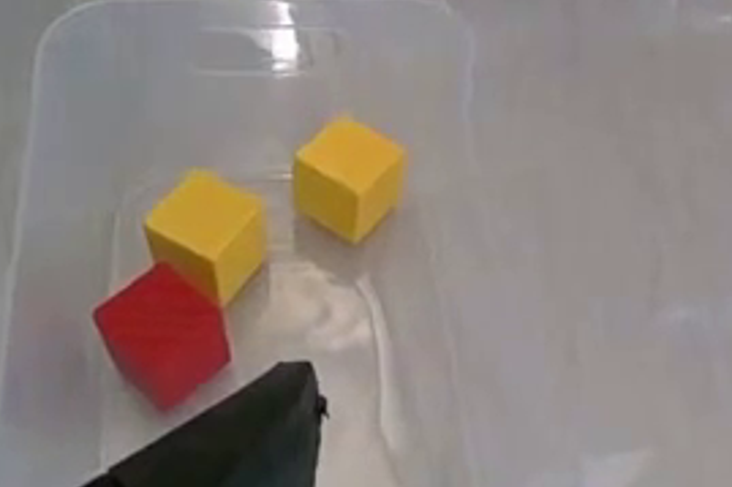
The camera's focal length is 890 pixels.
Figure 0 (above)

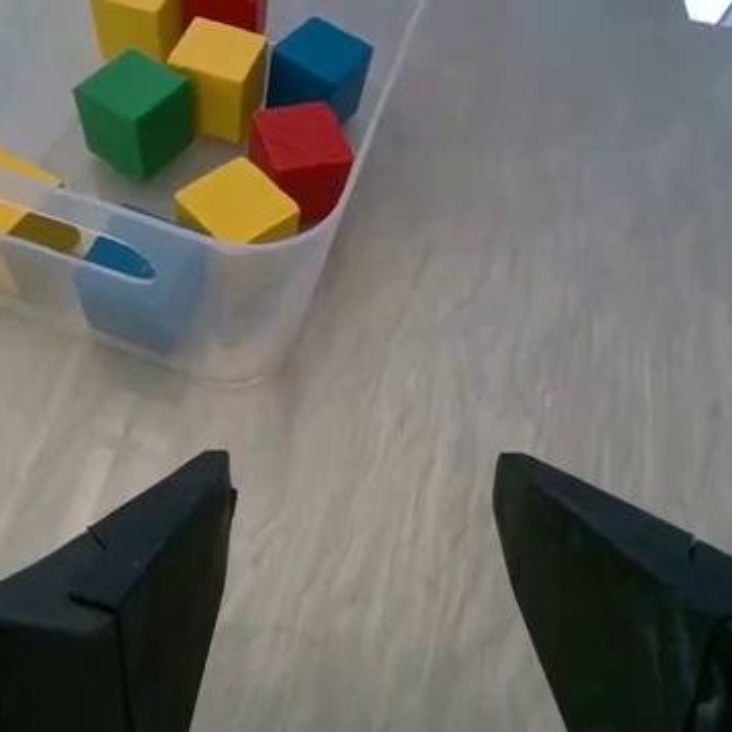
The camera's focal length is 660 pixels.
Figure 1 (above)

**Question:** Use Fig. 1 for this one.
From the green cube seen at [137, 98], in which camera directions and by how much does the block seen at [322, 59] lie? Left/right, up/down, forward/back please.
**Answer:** 0.065 meters to the right, 0.023 meters up, 0.019 meters forward.

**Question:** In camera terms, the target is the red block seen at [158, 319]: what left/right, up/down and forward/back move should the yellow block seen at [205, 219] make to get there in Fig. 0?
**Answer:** 0.008 meters to the left, 0.033 meters down, 0.025 meters back.

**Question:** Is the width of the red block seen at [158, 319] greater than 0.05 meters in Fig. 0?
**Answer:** No.

